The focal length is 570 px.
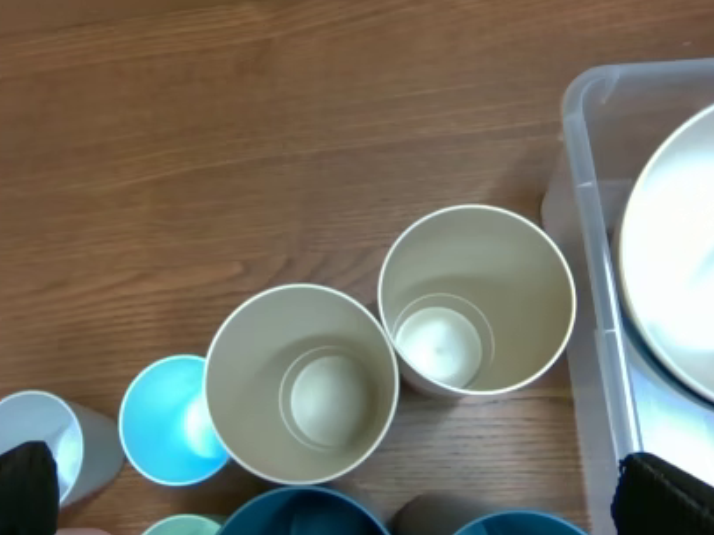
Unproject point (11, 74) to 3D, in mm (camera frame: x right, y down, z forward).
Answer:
(-324, -181, 521)

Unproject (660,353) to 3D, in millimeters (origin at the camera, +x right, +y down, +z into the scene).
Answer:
(161, 46, 306)

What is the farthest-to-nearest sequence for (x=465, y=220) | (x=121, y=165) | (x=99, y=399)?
(x=121, y=165) > (x=99, y=399) > (x=465, y=220)

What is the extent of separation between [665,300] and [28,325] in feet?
1.542

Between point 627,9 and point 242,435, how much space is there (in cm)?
48.1

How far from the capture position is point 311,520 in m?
0.358

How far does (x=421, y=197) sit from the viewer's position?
462mm

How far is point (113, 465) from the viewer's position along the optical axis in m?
0.383

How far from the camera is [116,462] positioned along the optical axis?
1.275 ft

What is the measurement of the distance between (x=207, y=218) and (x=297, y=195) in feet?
0.250

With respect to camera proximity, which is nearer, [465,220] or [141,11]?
[465,220]

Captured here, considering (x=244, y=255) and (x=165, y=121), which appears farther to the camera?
(x=165, y=121)

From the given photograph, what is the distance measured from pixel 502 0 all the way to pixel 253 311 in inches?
15.51

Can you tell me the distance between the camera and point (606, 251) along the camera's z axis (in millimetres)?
304

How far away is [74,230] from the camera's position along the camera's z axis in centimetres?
47.2

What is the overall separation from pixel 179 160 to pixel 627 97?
0.344 meters

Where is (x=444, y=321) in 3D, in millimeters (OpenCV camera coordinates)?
(64, 40, 423)

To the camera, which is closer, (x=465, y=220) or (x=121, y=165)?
(x=465, y=220)

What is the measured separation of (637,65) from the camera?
13.12 inches

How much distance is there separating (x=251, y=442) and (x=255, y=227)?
0.224m

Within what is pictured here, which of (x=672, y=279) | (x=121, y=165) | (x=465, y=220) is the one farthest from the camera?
(x=121, y=165)

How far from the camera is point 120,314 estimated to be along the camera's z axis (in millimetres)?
449

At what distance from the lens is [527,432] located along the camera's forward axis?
40.7 cm
